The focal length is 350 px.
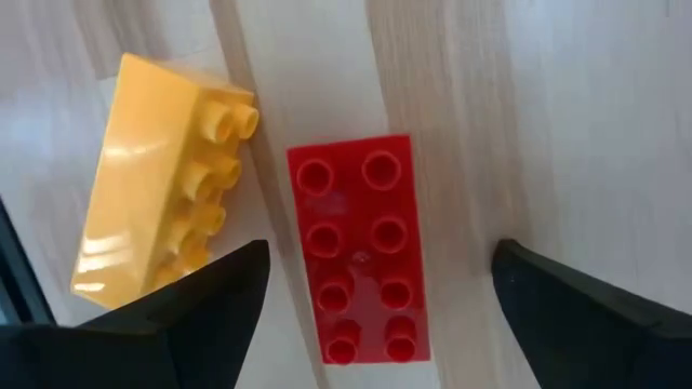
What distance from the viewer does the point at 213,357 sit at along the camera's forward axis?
7.3 centimetres

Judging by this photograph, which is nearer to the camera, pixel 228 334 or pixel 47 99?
pixel 228 334

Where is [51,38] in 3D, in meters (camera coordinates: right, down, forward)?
(-0.083, -0.044, 0.095)

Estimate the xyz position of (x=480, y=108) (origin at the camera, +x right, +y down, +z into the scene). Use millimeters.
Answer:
(32, -22, 86)

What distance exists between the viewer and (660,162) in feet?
0.273

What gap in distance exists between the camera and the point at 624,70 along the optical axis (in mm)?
79

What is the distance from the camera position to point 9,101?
0.334 feet

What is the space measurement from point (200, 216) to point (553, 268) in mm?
88

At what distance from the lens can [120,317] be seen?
6.0 centimetres

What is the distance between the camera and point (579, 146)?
8.5 cm

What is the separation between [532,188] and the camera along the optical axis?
89 mm

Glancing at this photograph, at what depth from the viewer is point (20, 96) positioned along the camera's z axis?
10.1cm

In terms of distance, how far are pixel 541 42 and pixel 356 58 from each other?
0.043 m

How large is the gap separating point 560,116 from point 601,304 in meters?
0.044

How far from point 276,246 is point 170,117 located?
47mm

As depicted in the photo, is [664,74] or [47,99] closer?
[664,74]

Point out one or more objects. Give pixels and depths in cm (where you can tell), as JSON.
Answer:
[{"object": "red block", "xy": [357, 254]}, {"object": "yellow block", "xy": [162, 178], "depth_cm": 7.5}]
